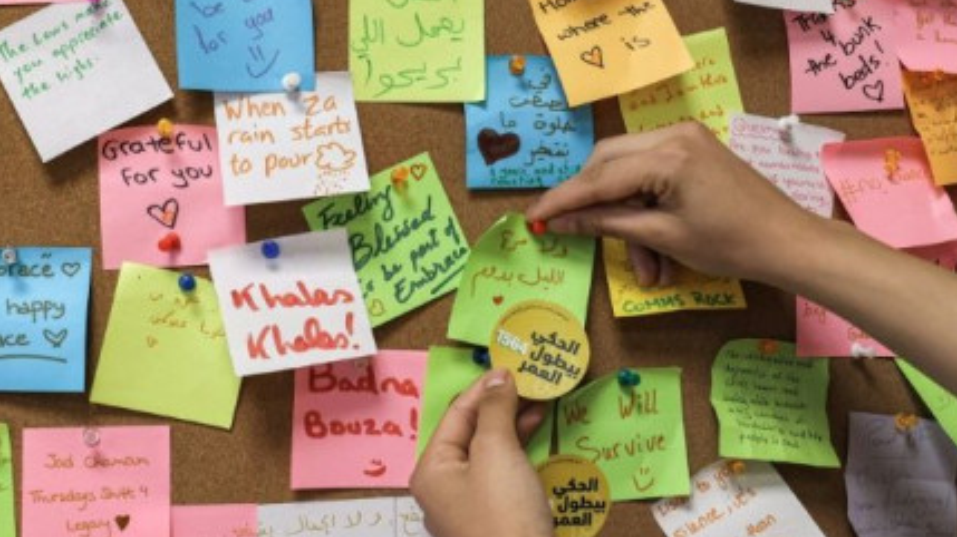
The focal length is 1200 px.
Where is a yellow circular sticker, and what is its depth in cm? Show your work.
Location: (540, 348)
Edge pixels: (505, 313), (576, 384)
Apparent size = √((576 − 505)² + (384 − 313)²) = 100 px
Actual size ≈ 5.3 cm
Depth = focal length × actual size ÷ apparent size = 1200 × 5.3 ÷ 100 = 63.6 cm
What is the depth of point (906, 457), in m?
0.672
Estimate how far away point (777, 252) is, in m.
0.589
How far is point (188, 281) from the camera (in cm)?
59.6
